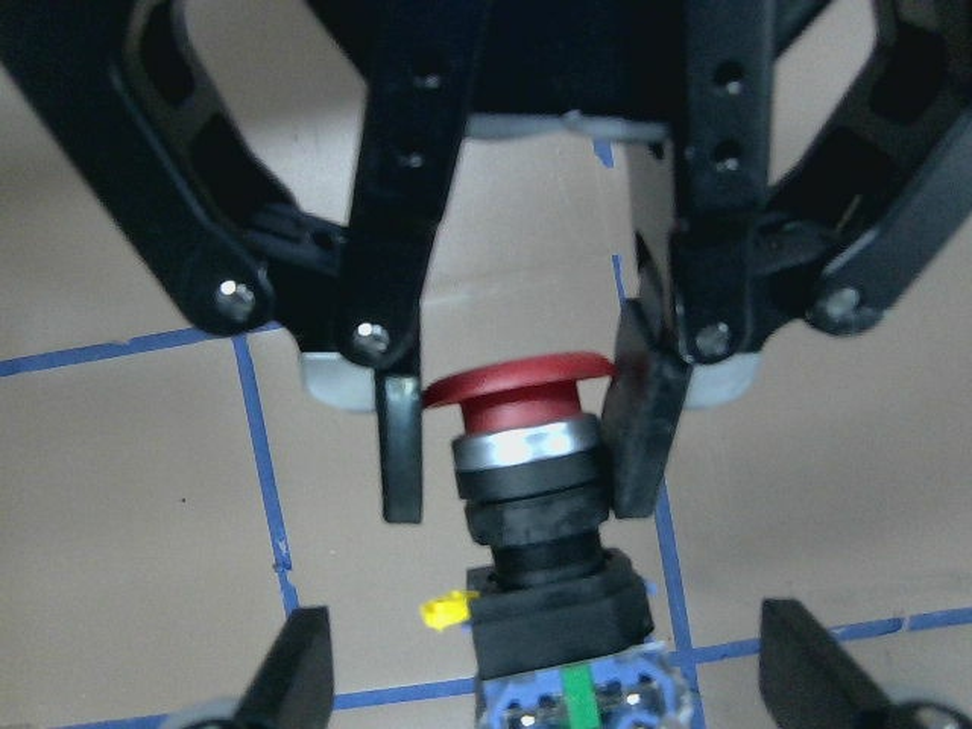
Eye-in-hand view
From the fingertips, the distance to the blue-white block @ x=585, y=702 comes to 3.6 centimetres.
